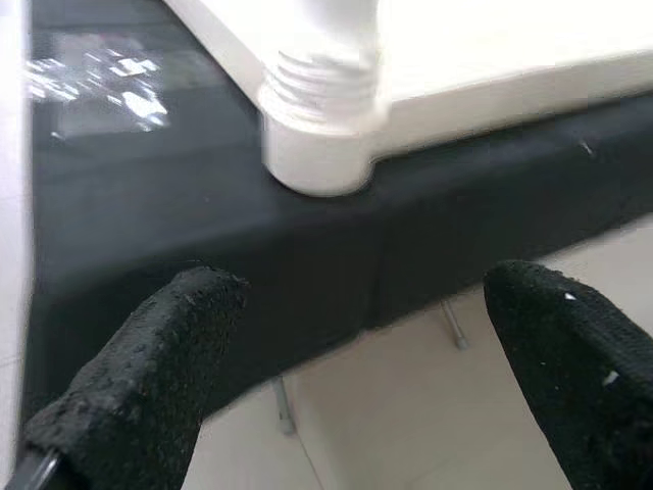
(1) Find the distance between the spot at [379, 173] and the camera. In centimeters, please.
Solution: Approx. 25.8 cm
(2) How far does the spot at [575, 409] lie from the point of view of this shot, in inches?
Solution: Approx. 2.7 in
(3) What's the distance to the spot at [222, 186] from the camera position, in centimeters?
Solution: Approx. 23.7 cm
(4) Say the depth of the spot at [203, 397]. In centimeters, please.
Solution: Approx. 7.8 cm
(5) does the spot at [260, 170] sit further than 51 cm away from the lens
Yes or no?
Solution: No
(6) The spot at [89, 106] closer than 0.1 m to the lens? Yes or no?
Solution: No
